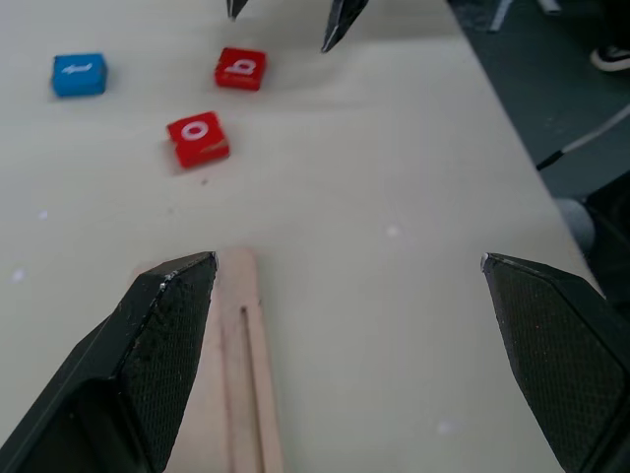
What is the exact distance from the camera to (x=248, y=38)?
28.3 cm

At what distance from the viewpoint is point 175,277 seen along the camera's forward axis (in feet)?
0.247

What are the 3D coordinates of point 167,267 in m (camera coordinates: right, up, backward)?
(-0.032, -0.006, -0.084)

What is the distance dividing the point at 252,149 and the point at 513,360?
0.183 metres

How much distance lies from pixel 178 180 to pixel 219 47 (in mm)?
121

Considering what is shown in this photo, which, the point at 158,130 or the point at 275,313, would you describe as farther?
the point at 158,130

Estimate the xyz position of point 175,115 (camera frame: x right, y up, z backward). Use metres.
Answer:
(-0.087, 0.077, -0.243)

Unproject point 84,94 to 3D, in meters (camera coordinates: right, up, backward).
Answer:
(-0.149, 0.093, -0.248)

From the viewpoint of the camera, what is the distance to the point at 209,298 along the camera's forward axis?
97 millimetres

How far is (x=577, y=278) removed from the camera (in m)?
0.076

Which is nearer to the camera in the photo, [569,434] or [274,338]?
[569,434]

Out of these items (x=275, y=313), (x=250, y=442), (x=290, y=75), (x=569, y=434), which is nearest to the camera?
(x=569, y=434)

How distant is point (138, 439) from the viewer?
62mm

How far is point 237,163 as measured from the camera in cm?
22.4

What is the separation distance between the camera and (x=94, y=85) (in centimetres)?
24.5

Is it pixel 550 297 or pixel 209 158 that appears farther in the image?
pixel 209 158

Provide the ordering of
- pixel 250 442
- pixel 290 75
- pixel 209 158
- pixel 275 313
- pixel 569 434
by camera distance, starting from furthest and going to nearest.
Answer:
pixel 290 75, pixel 209 158, pixel 275 313, pixel 250 442, pixel 569 434

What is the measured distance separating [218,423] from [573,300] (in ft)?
0.428

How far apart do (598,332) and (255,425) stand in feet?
0.415

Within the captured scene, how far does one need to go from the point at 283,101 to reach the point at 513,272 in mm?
198

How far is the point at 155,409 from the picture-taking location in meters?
0.066

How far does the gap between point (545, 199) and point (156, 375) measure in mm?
214

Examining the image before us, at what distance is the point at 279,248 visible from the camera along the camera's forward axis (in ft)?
0.638
